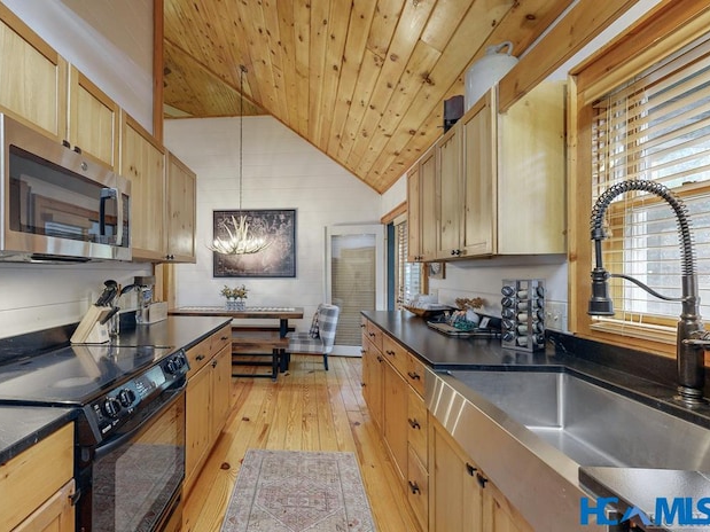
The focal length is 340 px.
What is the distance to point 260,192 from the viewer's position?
5280 millimetres

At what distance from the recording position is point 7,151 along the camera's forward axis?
105cm

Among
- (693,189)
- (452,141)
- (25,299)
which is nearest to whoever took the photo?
(693,189)

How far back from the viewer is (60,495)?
916mm

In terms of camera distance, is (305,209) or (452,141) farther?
(305,209)

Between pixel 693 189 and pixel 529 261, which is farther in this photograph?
pixel 529 261

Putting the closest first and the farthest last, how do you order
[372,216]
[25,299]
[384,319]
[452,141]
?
[25,299]
[452,141]
[384,319]
[372,216]

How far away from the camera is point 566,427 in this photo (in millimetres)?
1318

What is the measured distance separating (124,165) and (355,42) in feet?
5.77

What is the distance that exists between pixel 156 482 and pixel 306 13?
300 centimetres

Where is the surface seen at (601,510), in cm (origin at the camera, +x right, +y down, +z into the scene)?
(43, 42, 59)

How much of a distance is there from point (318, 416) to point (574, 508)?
2690mm

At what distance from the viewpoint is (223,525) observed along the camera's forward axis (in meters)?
1.76

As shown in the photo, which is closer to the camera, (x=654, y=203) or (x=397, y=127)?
(x=654, y=203)

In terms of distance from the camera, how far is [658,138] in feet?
3.94

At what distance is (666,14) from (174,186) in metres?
2.93

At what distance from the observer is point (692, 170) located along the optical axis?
3.55 feet

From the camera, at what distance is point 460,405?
1.16 meters

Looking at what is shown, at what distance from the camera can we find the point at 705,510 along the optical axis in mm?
523

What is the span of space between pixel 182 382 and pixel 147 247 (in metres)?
0.99

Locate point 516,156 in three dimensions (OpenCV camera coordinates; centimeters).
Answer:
(76, -52, 161)

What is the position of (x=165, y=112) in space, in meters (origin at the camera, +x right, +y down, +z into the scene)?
(-2.93, -2.38, 5.31)

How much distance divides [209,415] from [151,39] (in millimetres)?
3079
